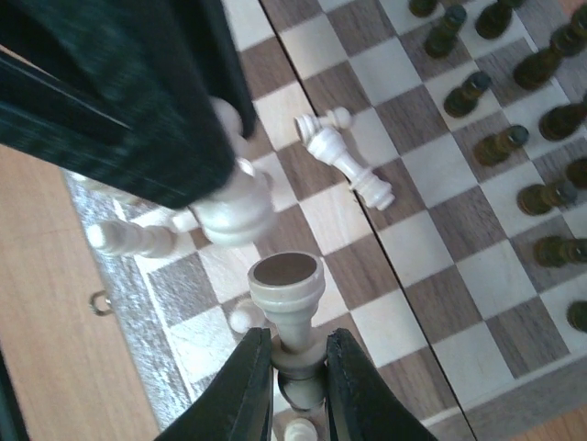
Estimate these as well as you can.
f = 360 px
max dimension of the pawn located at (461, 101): 26mm
